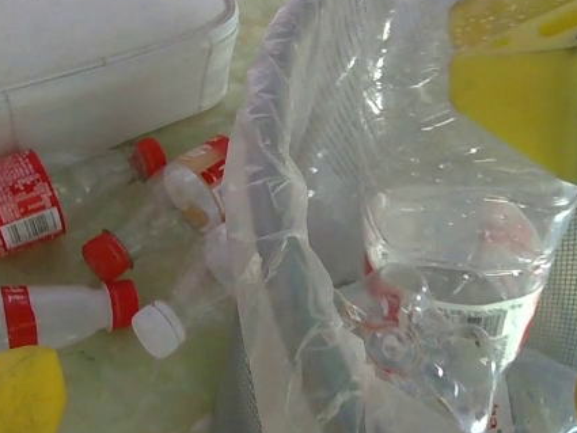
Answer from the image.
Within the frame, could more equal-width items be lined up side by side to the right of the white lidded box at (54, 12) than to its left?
yes

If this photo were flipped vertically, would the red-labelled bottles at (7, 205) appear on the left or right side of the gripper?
left

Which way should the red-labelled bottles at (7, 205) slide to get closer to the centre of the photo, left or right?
right

